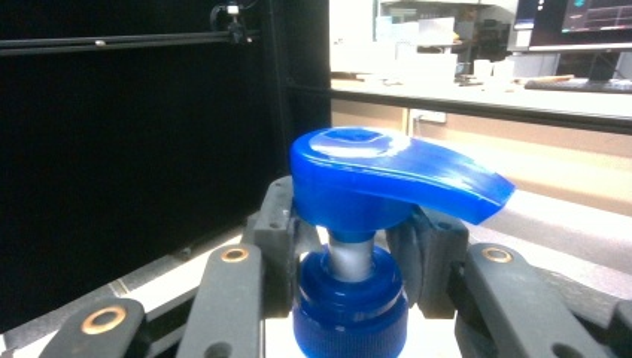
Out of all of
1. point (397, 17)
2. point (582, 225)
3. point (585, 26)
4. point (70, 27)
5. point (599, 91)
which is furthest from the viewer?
point (397, 17)

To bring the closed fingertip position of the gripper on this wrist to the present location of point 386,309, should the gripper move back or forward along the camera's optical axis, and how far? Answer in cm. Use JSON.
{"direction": "back", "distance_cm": 3.1}

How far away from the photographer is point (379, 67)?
1905 mm

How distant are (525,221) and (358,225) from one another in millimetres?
2041

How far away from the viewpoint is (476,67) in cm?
184.9

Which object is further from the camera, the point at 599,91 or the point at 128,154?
the point at 599,91

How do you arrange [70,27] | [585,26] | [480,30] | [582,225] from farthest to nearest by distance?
[480,30], [582,225], [585,26], [70,27]

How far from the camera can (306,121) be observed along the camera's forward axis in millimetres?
1527

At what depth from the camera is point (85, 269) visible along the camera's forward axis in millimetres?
1194

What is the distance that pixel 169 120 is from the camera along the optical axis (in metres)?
1.266

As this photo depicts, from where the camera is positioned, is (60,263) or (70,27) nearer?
(70,27)

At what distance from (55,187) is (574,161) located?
188.6cm

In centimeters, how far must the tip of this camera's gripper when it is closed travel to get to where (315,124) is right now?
141.2

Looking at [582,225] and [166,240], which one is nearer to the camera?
[166,240]

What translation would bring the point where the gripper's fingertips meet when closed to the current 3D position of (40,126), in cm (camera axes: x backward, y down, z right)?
(-88.7, -17.1, -86.2)

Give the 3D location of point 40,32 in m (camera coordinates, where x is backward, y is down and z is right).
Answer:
(-0.968, -0.441, -0.825)

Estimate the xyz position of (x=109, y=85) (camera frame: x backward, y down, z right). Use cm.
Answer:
(-110.3, -31.9, -70.6)

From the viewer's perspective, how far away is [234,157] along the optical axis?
4.958 ft

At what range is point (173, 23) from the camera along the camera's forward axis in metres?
1.212

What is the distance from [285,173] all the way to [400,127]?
670 mm

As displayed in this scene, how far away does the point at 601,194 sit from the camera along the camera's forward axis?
4.062 ft

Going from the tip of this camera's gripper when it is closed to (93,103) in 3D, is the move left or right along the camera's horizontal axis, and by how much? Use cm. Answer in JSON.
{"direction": "left", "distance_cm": 75.6}

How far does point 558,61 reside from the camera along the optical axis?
167.9 centimetres

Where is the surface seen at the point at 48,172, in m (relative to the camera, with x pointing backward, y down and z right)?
(-1.038, -0.021, -0.862)

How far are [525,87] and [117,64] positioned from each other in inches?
66.99

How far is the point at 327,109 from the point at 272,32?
15.96 inches

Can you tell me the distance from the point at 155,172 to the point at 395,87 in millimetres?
1125
